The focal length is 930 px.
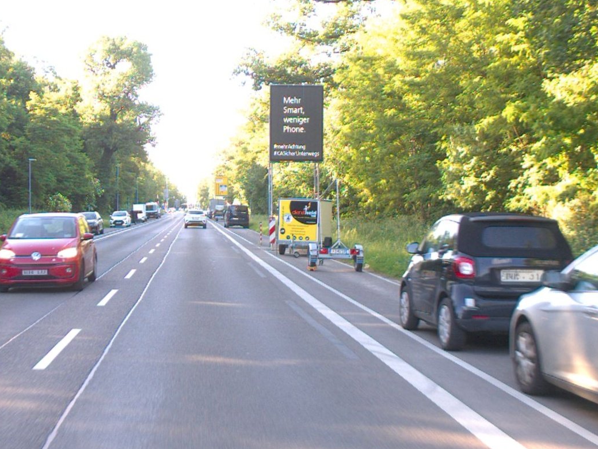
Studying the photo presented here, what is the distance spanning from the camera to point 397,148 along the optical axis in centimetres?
4839

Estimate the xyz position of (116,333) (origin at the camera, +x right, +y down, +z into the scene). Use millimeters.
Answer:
(-2253, 1281, 11365)

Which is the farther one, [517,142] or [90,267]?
[517,142]

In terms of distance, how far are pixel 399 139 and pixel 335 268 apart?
831 inches

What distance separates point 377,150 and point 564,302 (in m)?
32.7

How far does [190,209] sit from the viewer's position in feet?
249

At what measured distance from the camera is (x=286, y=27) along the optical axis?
59021 millimetres

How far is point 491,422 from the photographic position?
707cm

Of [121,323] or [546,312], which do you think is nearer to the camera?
[546,312]

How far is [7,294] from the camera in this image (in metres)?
16.6

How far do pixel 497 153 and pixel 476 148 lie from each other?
7.66 meters

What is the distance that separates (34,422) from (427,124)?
3326cm

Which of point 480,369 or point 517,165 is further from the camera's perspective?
point 517,165

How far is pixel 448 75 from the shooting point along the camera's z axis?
35470mm

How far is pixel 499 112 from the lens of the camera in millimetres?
32177

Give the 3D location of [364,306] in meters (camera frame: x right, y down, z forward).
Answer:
(1.07, 1.29, 15.60)

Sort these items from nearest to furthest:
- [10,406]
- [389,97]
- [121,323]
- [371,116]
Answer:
[10,406] < [121,323] < [389,97] < [371,116]

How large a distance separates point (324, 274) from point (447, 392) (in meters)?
15.0

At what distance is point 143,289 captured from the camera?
17.6 meters

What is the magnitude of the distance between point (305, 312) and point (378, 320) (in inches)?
48.7

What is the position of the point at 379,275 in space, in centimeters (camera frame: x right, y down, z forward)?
(201, 121, 2369)

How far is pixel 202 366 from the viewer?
9.17m

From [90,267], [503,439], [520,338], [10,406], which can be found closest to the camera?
[503,439]
